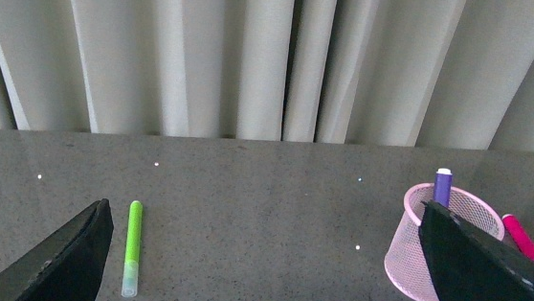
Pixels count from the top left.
What's the horizontal offset of the purple pen from the tool tip in this view (m)? No need to be exact. Answer in a sentence.
Laterally, the purple pen lies away from the gripper tips by 0.22 meters right.
How far is the purple pen beyond where the jaws currently end, along the gripper axis (m)? No need to be exact. Answer in a sentence.
Only counting the approach direction, the purple pen is forward of the fingertip plane by 0.24 meters.
